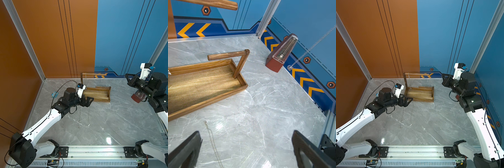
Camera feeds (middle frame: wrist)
**What distance is the stand near column 201, row 105 from the camera at, in mm? No need to be exact. Digits only.**
296

**what sideways move puts the gripper in line with the stand near column 201, row 105, in mm? No need to be exact.**
left by 143

